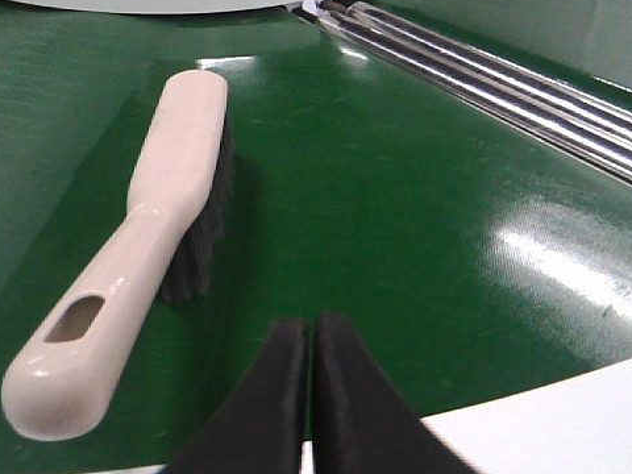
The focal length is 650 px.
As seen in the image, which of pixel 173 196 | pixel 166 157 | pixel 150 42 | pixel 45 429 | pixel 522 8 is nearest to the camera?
pixel 45 429

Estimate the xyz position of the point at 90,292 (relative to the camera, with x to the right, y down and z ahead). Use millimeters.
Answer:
(-65, 16, 189)

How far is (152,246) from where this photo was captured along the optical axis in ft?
0.752

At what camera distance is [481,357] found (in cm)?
29.8

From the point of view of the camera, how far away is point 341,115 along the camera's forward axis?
47.4 cm

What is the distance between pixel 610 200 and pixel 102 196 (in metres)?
0.305

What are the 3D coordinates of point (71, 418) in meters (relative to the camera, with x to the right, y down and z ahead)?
(-0.057, 0.042, 0.155)

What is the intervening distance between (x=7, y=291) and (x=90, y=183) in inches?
3.78

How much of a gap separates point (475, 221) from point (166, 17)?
1.256 feet

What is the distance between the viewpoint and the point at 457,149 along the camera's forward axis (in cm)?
44.4

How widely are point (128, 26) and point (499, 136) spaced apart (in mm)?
344

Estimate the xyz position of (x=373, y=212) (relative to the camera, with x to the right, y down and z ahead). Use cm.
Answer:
(3.3, -1.4, 37.8)

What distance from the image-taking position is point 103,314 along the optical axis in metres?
0.180

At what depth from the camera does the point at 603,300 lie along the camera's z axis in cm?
33.2

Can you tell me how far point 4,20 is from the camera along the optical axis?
1.901 ft

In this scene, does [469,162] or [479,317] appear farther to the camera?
[469,162]

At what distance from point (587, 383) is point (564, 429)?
24 mm

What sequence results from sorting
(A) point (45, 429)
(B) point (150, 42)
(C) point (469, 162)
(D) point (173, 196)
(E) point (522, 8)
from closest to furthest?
(A) point (45, 429), (D) point (173, 196), (C) point (469, 162), (B) point (150, 42), (E) point (522, 8)

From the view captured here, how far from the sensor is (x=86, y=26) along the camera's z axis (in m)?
0.576

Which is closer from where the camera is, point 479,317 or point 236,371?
point 236,371

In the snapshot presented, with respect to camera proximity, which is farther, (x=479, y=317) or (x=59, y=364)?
(x=479, y=317)

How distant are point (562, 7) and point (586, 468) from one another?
2.048 feet

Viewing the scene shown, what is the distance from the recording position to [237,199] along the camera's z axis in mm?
383
